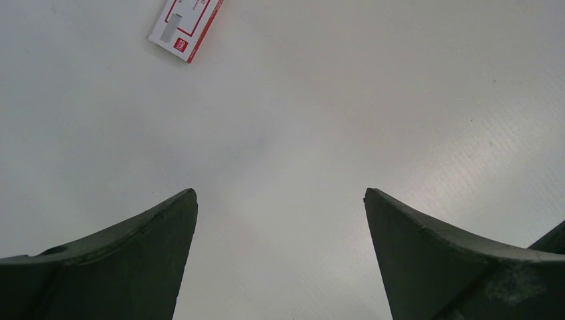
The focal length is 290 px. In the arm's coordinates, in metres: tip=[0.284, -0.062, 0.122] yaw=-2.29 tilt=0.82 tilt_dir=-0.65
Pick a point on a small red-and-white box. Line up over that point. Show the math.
Small red-and-white box: pixel (187, 17)
Spot straight below the gripper: (292, 173)
Offset right in the image ≈ -0.089 m
Offset up in the image ≈ 0.136 m
Image right, in the arm's axes = (cos(yaw), sin(yaw)) = (cos(-2.29), sin(-2.29)) = (-0.659, -0.752)
Image up, in the arm's axes = (-sin(yaw), cos(yaw)) = (0.752, -0.659)
Move = offset right × image right + offset up × image up = -0.089 × (-0.659, -0.752) + 0.136 × (0.752, -0.659) = (0.161, -0.023) m
Goal = tip + move = (0.284, -0.062) + (0.161, -0.023) = (0.445, -0.085) m
Distance to move = √(0.161² + (-0.023)²) = 0.163 m
Already lined up (within 0.02 m)? 0.163 ≥ 0.02, so no
